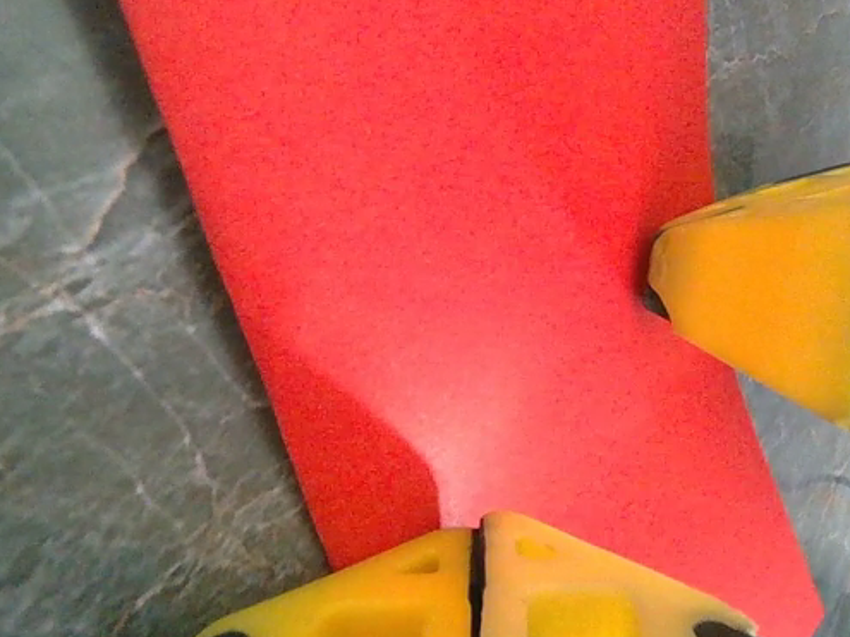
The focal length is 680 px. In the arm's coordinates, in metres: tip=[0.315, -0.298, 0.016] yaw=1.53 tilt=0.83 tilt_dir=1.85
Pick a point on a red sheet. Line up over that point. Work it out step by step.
Red sheet: pixel (430, 91)
Spot straight below the gripper: (476, 548)
Gap right in the image ~ -0.006 m
Gap up in the image ~ 0.061 m
Image right, in the arm's axes = (cos(yaw), sin(yaw)) = (cos(1.53), sin(1.53)) = (0.041, 0.999)
Image up, in the arm's axes = (-sin(yaw), cos(yaw)) = (-0.999, 0.041)
Move = gap right * image right + gap up * image up = -0.006 * (0.041, 0.999) + 0.061 * (-0.999, 0.041) = (-0.061, -0.003) m
Goal = tip + move = (0.315, -0.298) + (-0.061, -0.003) = (0.254, -0.301) m
Length of the move = sqrt((-0.061)**2 + (-0.003)**2) = 0.061 m
Already lined up (within 0.02 m)? 0.061 >= 0.02, so no
